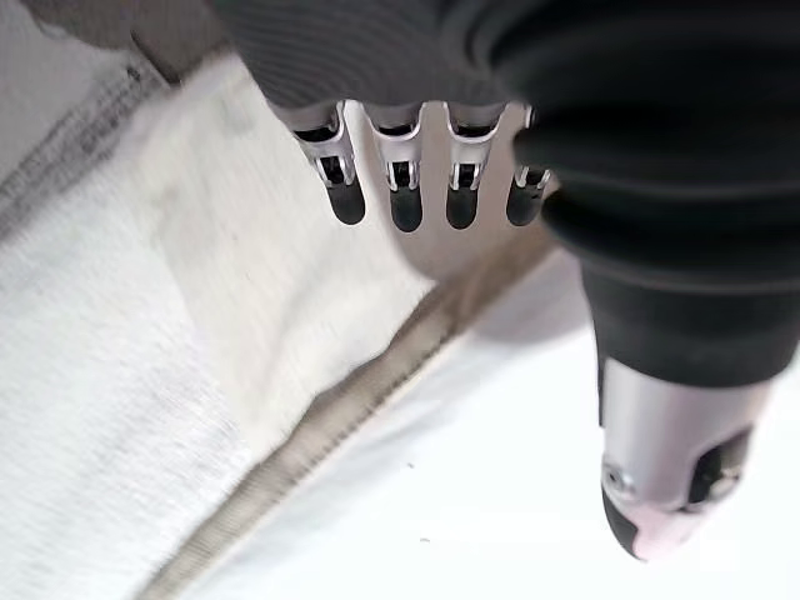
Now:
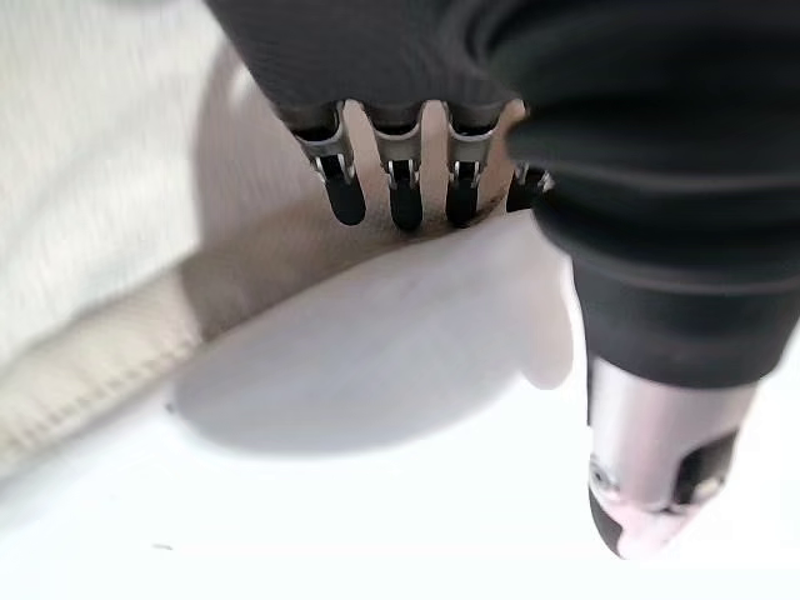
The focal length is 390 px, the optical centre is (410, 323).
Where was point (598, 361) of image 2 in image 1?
on the gripper
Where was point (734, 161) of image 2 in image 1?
on the gripper
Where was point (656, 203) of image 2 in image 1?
on the gripper
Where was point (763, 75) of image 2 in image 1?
on the gripper
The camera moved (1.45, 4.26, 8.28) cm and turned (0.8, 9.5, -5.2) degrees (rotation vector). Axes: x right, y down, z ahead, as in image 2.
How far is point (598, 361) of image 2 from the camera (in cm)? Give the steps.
In image 1: it moves with the camera, so can't triangulate
Estimated depth ≈ 7.2 cm
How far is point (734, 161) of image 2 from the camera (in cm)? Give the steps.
In image 1: it moves with the camera, so can't triangulate
Estimated depth ≈ 4.5 cm
